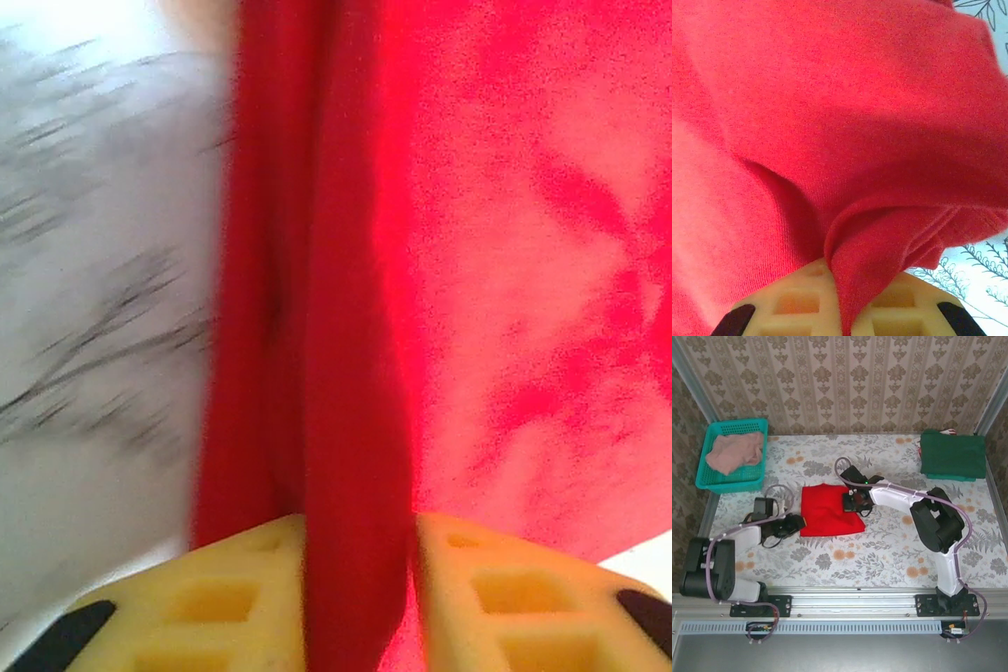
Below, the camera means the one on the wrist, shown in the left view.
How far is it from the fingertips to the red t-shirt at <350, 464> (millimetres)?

approx 15 mm

